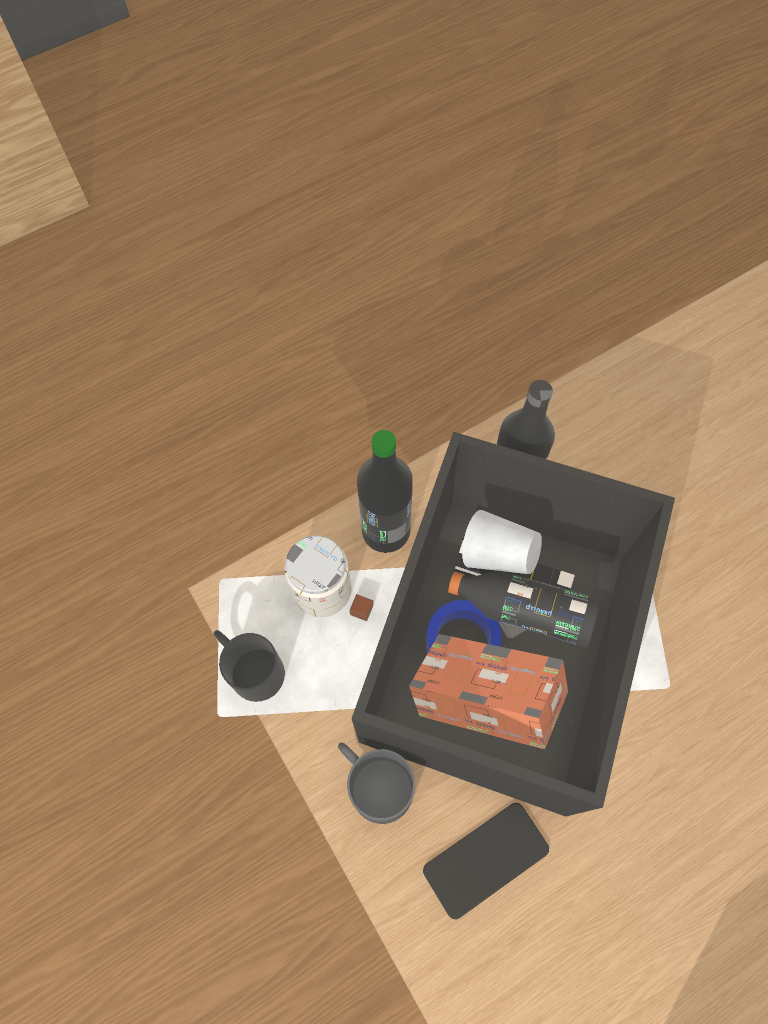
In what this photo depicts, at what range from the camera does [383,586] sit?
1.263 meters

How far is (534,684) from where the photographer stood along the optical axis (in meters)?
1.024

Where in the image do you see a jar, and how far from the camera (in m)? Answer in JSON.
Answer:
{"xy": [318, 576], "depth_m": 1.141}

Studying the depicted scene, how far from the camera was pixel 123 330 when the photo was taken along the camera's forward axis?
2.312 m

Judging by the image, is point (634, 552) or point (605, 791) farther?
point (634, 552)

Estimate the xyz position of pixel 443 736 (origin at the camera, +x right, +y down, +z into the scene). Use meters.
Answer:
(0.084, 0.317, 1.174)

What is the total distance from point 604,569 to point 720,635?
19.1 centimetres

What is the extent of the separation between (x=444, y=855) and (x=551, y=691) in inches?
11.25

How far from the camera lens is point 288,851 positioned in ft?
5.878

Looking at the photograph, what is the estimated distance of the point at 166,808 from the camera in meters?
1.828

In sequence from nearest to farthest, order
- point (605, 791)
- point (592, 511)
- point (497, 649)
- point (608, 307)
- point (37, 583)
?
point (605, 791)
point (497, 649)
point (592, 511)
point (37, 583)
point (608, 307)

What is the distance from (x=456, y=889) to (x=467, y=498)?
1.789 ft

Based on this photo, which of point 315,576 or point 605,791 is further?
point 315,576

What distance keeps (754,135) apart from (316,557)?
7.341 feet

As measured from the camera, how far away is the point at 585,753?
1.068 meters

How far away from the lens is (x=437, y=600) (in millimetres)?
1251

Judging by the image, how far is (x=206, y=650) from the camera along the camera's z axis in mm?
1962

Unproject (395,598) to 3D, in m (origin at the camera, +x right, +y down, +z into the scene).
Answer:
(0.014, 0.107, 1.028)

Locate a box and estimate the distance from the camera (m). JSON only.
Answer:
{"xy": [491, 689], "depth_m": 1.033}
